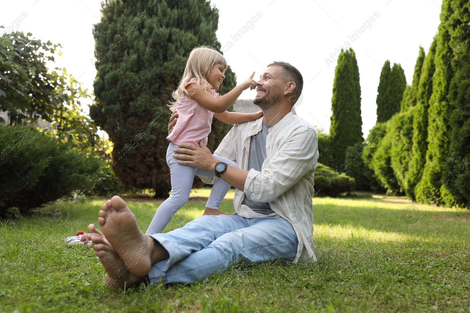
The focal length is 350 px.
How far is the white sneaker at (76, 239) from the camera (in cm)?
286.3
